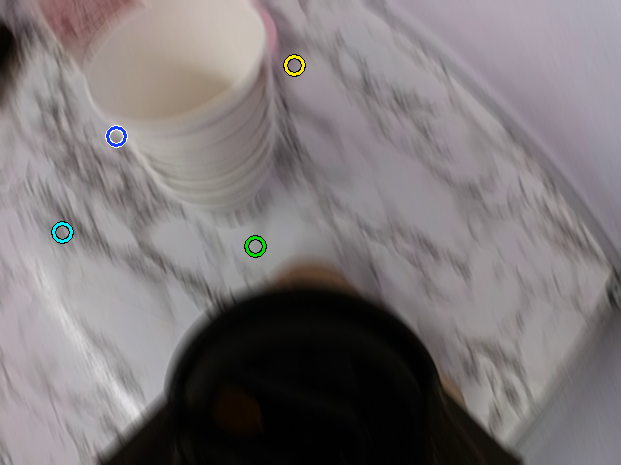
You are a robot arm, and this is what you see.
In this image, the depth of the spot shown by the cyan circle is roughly 30 centimetres.
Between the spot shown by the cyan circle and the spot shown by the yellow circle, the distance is 31 centimetres.
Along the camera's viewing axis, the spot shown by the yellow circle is 37 centimetres out.
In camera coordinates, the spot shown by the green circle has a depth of 32 centimetres.
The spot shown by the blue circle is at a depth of 33 centimetres.
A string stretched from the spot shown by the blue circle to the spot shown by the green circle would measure 20 centimetres.
